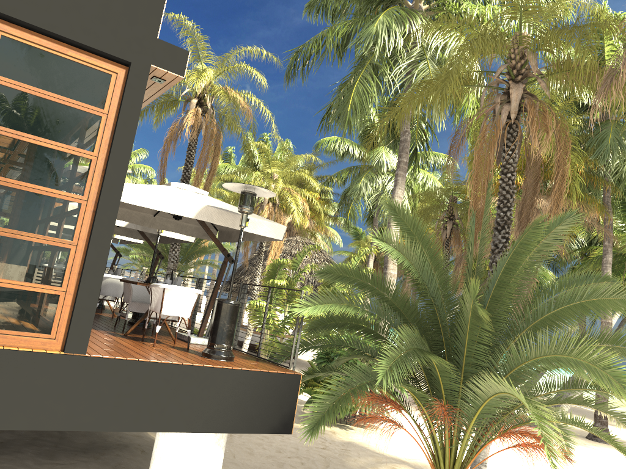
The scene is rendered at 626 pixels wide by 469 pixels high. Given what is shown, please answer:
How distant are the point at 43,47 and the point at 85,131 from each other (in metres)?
0.85

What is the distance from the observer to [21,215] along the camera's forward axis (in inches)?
197

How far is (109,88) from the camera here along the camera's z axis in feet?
18.0

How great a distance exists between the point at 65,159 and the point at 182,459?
3398 millimetres

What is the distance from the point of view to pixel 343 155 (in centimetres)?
3318

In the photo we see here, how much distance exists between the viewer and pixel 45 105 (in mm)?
5155

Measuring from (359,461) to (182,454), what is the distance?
4.76 m

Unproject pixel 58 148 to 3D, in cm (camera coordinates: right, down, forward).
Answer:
(-244, -73, 519)

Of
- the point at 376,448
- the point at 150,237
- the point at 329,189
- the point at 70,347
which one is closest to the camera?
the point at 70,347

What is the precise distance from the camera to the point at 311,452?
974cm

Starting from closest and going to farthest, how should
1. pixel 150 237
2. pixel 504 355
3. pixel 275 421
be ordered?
pixel 275 421
pixel 504 355
pixel 150 237

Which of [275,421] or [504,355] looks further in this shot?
[504,355]

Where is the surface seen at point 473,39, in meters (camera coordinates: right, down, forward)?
(2.61, -3.00, 8.83)

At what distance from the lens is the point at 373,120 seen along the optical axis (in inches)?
1252

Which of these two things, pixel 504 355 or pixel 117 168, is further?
pixel 504 355

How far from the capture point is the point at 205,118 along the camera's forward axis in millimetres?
21946

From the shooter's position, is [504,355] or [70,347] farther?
[504,355]

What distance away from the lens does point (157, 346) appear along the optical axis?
6.82m

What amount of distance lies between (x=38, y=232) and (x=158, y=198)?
5.96 ft

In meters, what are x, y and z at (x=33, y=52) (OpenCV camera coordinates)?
(-2.63, -1.62, 5.12)

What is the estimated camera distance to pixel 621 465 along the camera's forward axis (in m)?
15.0

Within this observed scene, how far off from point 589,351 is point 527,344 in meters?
0.84

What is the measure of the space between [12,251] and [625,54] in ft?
23.3
